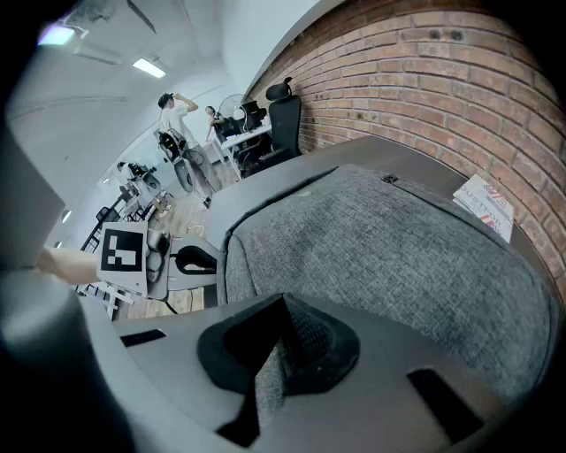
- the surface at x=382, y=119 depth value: 16.5 in.
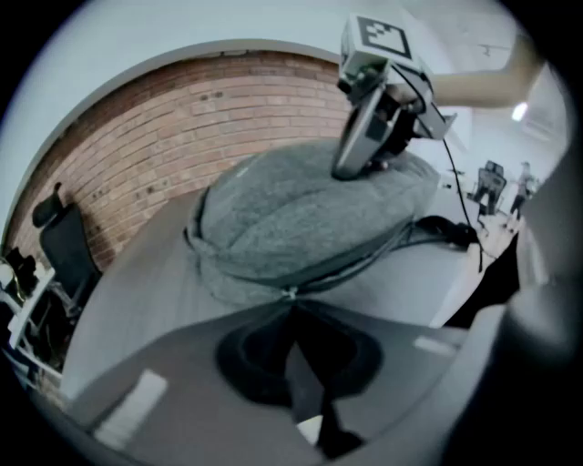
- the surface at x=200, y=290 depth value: 5.3 in.
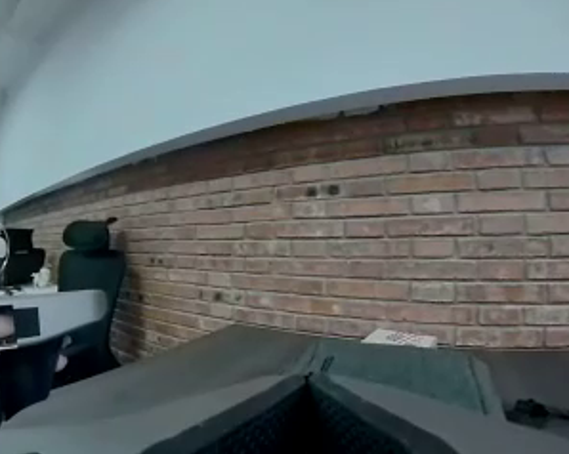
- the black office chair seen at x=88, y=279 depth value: 48.3 in.
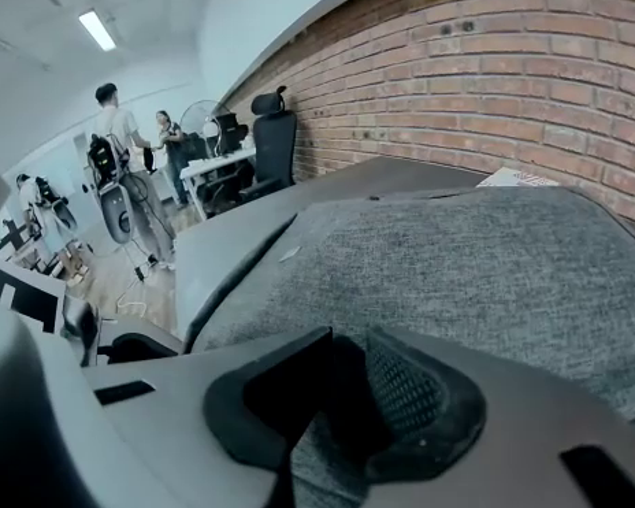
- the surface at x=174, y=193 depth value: 122.0 in.
